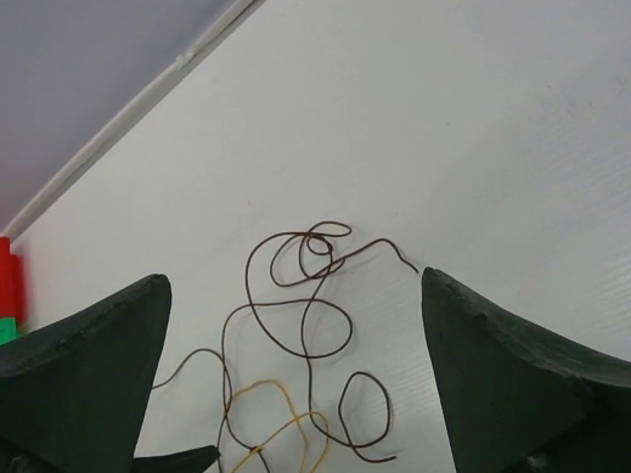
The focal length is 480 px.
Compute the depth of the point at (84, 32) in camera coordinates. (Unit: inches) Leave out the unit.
19.5
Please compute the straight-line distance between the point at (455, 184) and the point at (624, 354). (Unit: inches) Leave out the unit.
5.5
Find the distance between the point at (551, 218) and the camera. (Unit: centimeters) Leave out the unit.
28.7
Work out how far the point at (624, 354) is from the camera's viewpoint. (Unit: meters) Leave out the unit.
0.254
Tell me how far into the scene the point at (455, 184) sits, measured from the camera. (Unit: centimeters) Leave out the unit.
32.6
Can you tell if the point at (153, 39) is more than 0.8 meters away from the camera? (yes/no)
no
